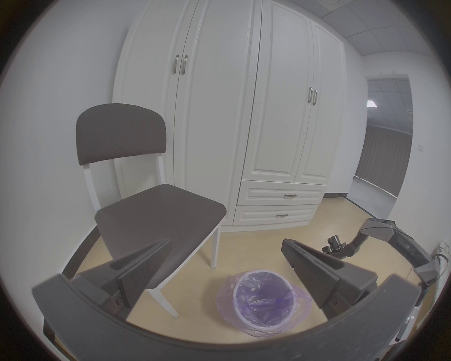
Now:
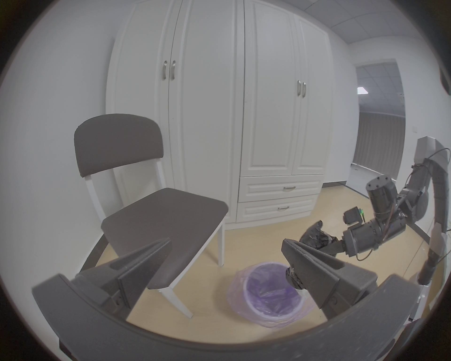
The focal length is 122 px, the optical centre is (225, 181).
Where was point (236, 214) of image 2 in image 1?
[233, 217]
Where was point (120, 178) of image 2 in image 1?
[120, 169]
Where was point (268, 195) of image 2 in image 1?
[268, 201]
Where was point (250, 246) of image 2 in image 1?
[245, 251]
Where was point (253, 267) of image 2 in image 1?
[245, 274]
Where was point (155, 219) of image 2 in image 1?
[151, 215]
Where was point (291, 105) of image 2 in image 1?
[300, 112]
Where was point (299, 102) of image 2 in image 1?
[309, 109]
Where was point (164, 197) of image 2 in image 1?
[162, 193]
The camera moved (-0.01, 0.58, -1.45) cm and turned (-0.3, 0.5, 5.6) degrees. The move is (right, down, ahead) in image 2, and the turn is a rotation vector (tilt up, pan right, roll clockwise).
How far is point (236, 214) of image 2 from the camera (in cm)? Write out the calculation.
Same point in image 1: (233, 217)
Lens distortion: small
With the camera's turn undone = (233, 217) rotated by (0.3, -0.5, -5.6) degrees = (235, 215)
Shift in x = 235 - 236 = -1 px, too small to triangulate
Depth by eye ~ 86.5 cm
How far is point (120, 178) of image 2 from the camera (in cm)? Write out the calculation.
Same point in image 1: (120, 169)
Lens distortion: too large to triangulate
Depth by eye ~ 61.1 cm
